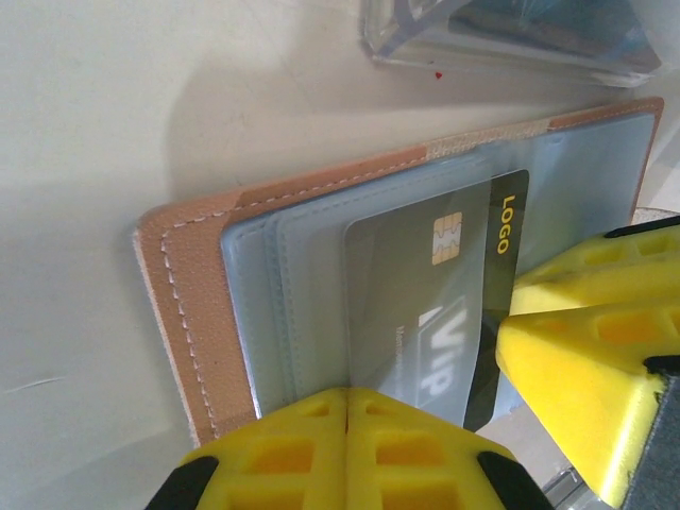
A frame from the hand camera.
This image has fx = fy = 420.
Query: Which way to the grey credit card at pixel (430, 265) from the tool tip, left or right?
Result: right
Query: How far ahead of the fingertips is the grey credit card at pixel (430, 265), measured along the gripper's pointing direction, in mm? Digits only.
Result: 14
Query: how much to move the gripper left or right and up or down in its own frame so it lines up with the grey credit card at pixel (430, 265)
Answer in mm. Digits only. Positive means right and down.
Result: (18, -29)
